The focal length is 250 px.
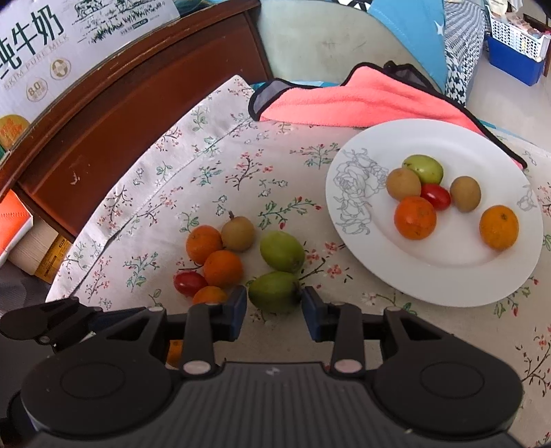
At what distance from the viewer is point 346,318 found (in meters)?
0.08

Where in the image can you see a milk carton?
[41, 45]

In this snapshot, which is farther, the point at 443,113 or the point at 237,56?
the point at 237,56

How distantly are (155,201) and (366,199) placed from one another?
9.67 inches

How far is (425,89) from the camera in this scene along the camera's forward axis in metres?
0.22

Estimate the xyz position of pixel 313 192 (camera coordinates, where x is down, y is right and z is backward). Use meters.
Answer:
(-0.036, 0.038, -0.229)

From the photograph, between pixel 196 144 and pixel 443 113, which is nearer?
pixel 443 113

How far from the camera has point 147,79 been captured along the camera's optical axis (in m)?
0.27

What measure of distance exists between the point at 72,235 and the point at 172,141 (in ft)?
0.67

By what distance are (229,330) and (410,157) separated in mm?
192

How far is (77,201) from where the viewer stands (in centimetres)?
27.5

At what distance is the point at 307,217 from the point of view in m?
0.21

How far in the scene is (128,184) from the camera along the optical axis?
0.985 ft

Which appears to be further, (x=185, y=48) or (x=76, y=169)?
(x=185, y=48)

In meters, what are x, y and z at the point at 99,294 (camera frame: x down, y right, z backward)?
(0.072, -0.197, -0.241)

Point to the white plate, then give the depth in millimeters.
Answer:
(448,276), 141 millimeters

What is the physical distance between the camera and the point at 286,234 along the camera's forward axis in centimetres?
18.4

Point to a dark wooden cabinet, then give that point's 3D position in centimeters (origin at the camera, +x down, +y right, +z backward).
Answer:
(103, 131), at (-13.1, -21.9, -26.4)

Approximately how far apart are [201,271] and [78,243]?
8.17 inches

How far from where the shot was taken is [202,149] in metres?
0.33
